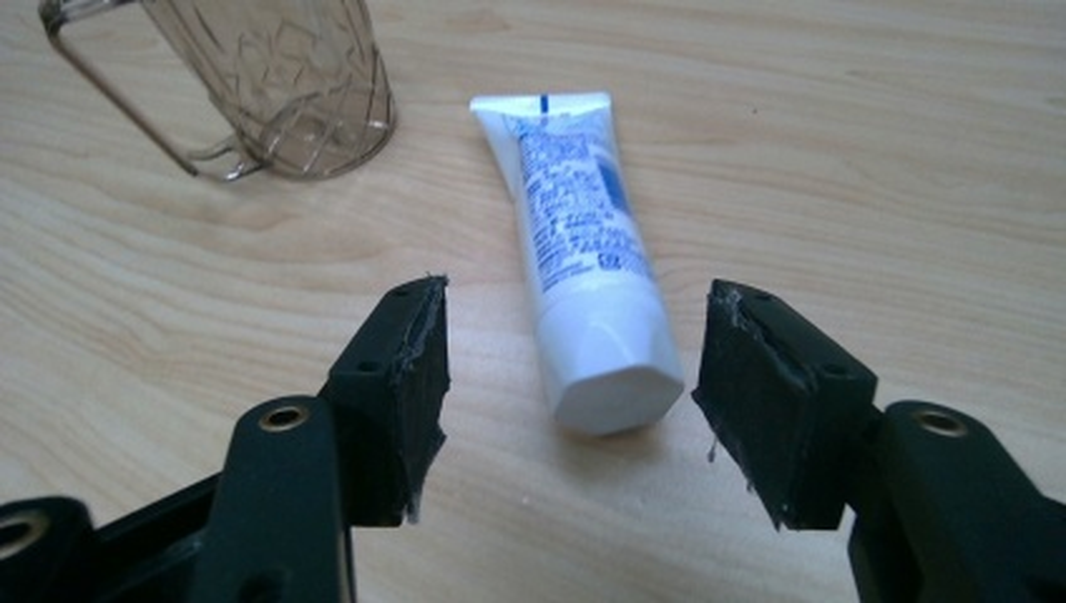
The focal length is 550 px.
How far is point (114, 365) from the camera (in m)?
0.198
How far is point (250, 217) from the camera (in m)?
0.235
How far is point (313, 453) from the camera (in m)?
0.062
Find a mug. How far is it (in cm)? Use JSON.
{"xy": [282, 56], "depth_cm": 19.5}
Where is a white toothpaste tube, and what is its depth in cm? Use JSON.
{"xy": [604, 340], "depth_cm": 13.9}
